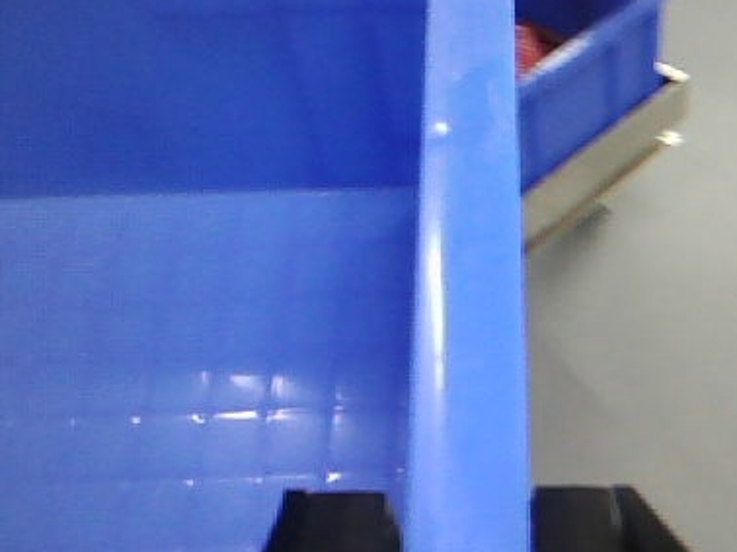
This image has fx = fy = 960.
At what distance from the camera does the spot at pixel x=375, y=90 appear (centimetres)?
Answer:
Approximately 29 cm.
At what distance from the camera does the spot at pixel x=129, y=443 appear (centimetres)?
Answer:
Approximately 30 cm.
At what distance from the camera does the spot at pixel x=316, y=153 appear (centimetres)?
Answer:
Approximately 32 cm.
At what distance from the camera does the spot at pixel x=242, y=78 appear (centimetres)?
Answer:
Approximately 30 cm.
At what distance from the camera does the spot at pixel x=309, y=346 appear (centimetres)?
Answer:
Approximately 32 cm.
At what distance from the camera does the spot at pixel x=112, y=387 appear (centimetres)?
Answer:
Approximately 32 cm.
